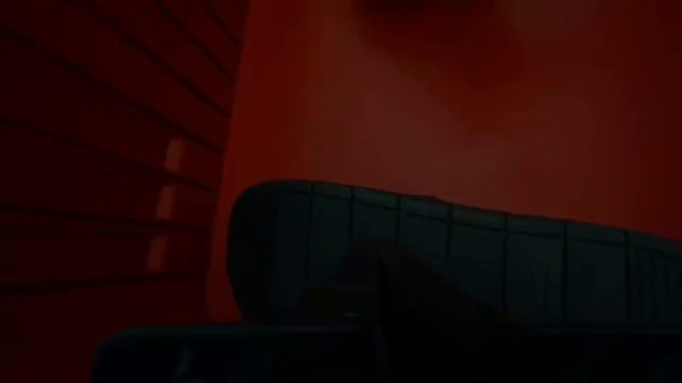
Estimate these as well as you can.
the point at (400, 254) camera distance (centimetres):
9.0
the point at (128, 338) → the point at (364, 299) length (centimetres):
4.0
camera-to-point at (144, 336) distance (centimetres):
3.5
